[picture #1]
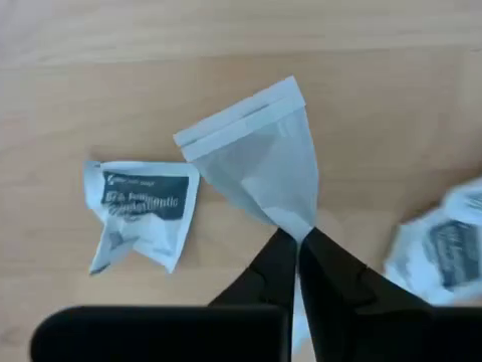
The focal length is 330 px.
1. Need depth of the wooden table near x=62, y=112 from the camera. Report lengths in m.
Approximately 0.131 meters.
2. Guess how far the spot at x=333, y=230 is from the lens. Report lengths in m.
Looks like 0.144 meters.
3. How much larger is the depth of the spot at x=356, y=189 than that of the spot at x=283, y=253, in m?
0.056 meters behind.
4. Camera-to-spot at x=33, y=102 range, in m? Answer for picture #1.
Estimated at 0.130 meters.
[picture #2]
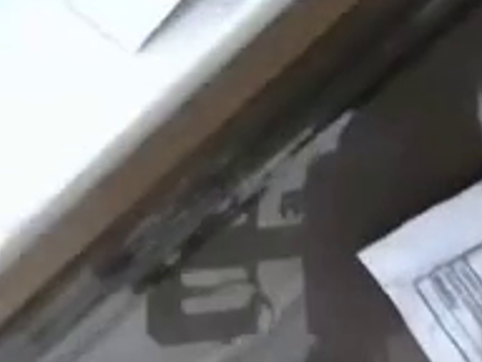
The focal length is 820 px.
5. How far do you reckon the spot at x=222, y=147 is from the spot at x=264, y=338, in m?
I get 0.034 meters.
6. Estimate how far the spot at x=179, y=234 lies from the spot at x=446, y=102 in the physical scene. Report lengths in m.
That's roughly 0.049 meters.
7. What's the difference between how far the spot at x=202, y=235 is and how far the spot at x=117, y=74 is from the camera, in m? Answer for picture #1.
Looks like 0.024 meters.
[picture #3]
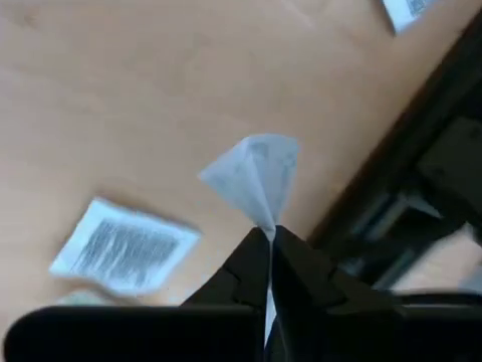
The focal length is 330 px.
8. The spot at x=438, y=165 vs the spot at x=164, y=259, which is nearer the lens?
The closer one is the spot at x=438, y=165.
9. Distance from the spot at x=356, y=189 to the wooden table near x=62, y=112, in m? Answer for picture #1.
The distance is about 0.124 meters.
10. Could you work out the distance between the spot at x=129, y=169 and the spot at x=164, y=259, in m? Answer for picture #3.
I'd say 0.065 meters.
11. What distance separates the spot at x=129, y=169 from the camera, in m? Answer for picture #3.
Roughly 0.145 meters.
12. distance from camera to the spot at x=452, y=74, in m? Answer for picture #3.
That's 0.160 meters.
